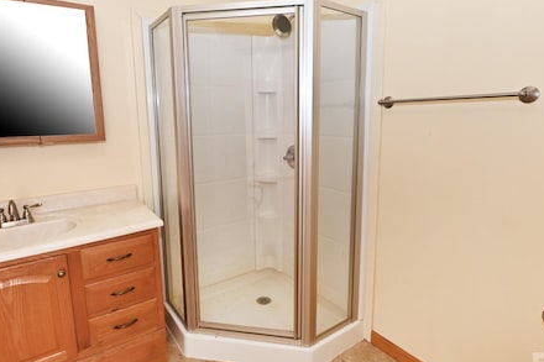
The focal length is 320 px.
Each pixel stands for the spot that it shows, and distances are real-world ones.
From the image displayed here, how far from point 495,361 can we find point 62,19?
2.52 meters

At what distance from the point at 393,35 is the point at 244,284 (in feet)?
6.00

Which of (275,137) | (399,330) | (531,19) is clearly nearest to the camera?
(531,19)

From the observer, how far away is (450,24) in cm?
134

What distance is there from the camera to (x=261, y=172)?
2350 millimetres

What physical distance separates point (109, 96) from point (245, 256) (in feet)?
4.66

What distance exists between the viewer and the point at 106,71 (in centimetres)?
173

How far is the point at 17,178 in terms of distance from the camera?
1580mm

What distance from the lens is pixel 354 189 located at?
182 centimetres

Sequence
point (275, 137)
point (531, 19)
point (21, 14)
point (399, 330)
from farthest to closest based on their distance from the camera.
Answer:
1. point (275, 137)
2. point (399, 330)
3. point (21, 14)
4. point (531, 19)

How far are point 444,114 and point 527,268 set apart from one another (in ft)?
2.22

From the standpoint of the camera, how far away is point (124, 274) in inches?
58.4

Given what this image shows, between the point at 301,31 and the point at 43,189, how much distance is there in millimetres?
1528

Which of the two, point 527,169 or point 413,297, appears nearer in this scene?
point 527,169

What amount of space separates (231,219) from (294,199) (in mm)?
783

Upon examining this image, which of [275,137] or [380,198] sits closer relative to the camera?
[380,198]

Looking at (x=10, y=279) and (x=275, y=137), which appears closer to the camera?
(x=10, y=279)

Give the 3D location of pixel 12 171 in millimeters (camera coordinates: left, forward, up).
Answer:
(1285, 1565, 54)

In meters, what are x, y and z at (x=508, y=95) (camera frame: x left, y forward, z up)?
(-0.87, 1.19, 0.32)

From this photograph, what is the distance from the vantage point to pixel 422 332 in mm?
1675

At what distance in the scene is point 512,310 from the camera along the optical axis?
52.7 inches

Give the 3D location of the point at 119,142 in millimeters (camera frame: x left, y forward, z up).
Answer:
(888, 1837, 229)

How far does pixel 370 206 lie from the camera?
1.78 metres
